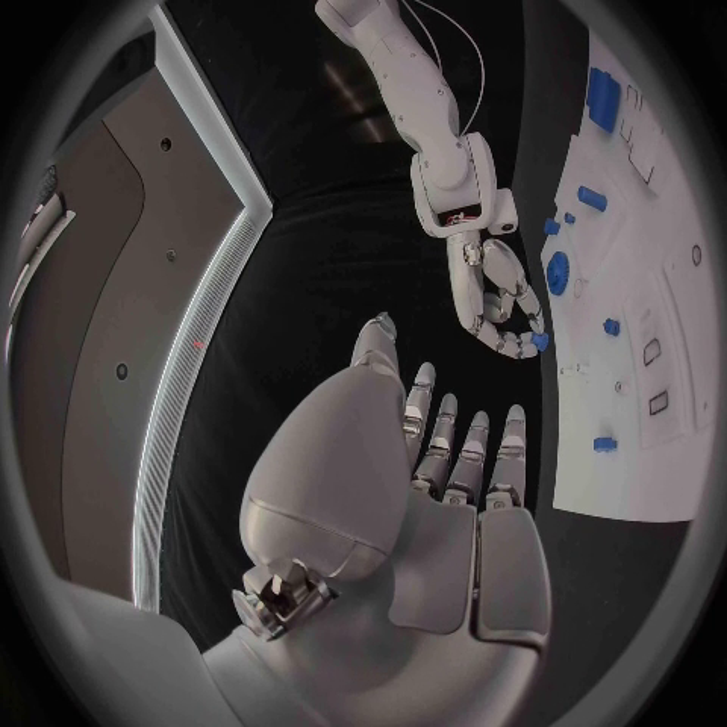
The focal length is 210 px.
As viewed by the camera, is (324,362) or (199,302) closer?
(324,362)

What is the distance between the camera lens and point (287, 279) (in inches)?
39.46

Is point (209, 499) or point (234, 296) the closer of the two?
point (209, 499)

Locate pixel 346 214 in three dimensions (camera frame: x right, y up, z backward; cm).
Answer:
(-11.1, 65.4, -100.8)

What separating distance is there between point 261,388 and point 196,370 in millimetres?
723

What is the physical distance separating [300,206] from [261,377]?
100.2 cm

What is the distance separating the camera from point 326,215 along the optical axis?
1072 mm

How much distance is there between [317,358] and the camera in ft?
2.521

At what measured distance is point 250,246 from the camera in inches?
51.40

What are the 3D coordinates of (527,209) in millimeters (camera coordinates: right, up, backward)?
(364, 282, -332)

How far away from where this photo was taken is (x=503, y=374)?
53.7cm

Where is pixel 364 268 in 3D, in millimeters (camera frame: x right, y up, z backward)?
(-10, 321, -827)

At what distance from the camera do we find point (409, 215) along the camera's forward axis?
847mm

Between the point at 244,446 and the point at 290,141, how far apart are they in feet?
4.648

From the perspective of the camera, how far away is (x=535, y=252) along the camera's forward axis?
0.310 m

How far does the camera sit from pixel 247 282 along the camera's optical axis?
116.6 cm

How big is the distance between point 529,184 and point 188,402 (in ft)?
5.865

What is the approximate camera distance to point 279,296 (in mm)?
978

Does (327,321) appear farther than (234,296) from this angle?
No

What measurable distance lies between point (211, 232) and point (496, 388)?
1737 mm

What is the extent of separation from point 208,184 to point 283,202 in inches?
23.32
